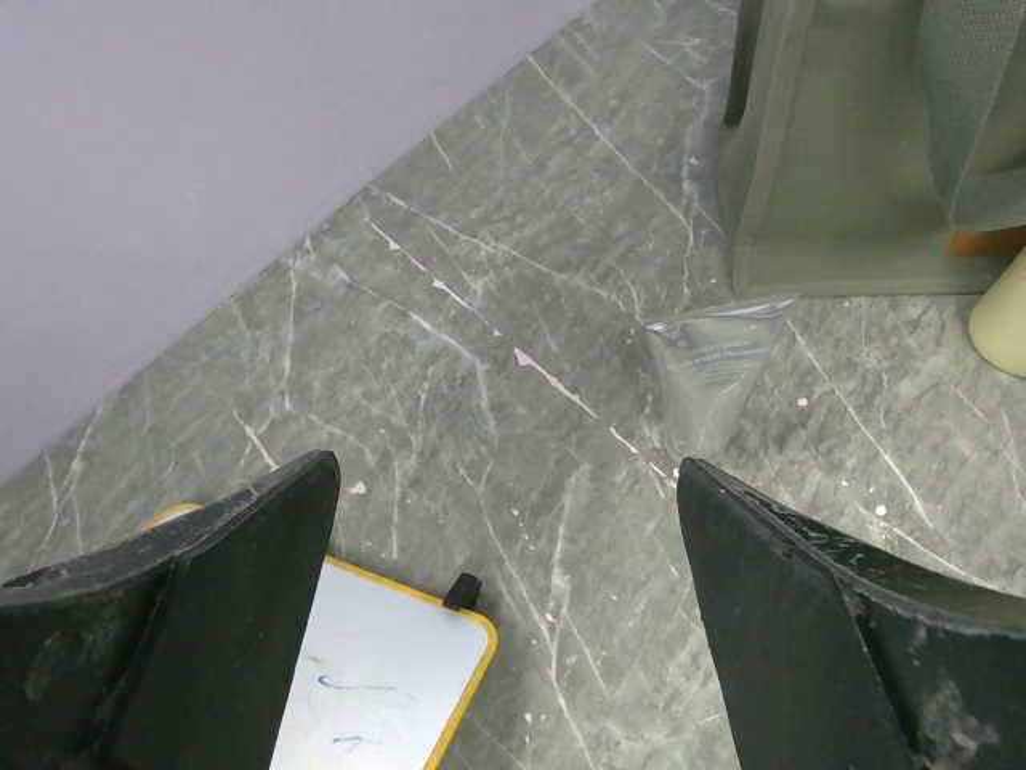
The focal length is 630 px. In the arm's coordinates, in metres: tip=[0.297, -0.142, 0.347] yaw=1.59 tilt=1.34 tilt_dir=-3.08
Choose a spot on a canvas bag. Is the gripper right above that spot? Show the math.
Canvas bag: at (877, 111)
Going straight down, the gripper lands at: (605, 626)
Error right in the picture ≈ 0.183 m
Error up in the picture ≈ 0.257 m
Picture right, in the arm's axes = (cos(yaw), sin(yaw)) = (cos(1.59), sin(1.59)) = (-0.019, 1.000)
Picture up, in the arm's axes = (-sin(yaw), cos(yaw)) = (-1.000, -0.019)
Move = error right · picture right + error up · picture up = 0.183 · (-0.019, 1.000) + 0.257 · (-1.000, -0.019) = (-0.260, 0.178) m
Goal = tip + move = (0.297, -0.142) + (-0.260, 0.178) = (0.037, 0.036) m
Length of the move = √((-0.260)² + 0.178²) = 0.315 m
Lined up (within 0.02 m)? 0.315 ≥ 0.02, so no
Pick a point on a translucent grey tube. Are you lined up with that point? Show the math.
Translucent grey tube: at (710, 352)
Going straight down, the gripper lands at: (605, 626)
Error right in the picture ≈ 0.073 m
Error up in the picture ≈ 0.119 m
Picture right, in the arm's axes = (cos(yaw), sin(yaw)) = (cos(1.59), sin(1.59)) = (-0.019, 1.000)
Picture up, in the arm's axes = (-sin(yaw), cos(yaw)) = (-1.000, -0.019)
Move = error right · picture right + error up · picture up = 0.073 · (-0.019, 1.000) + 0.119 · (-1.000, -0.019) = (-0.120, 0.071) m
Goal = tip + move = (0.297, -0.142) + (-0.120, 0.071) = (0.177, -0.071) m
Length of the move = √((-0.120)² + 0.071²) = 0.139 m
Lined up (within 0.02 m)? 0.139 ≥ 0.02, so no
